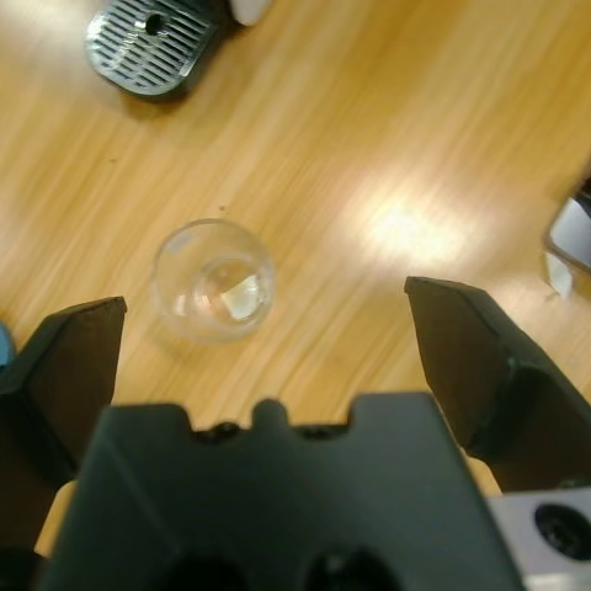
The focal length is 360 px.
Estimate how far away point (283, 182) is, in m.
0.285
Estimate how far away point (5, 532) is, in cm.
6.9
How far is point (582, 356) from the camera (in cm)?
26.8
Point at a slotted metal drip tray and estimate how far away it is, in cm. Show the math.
Location: (144, 43)
Opposite edges: (88, 48), (206, 48)
Span in pixels = 206 - 88 = 118 px
Physical span: about 9.0 cm
Depth = focal length * physical span / span in pixels = 360 * 9.0 / 118 = 27.5 cm
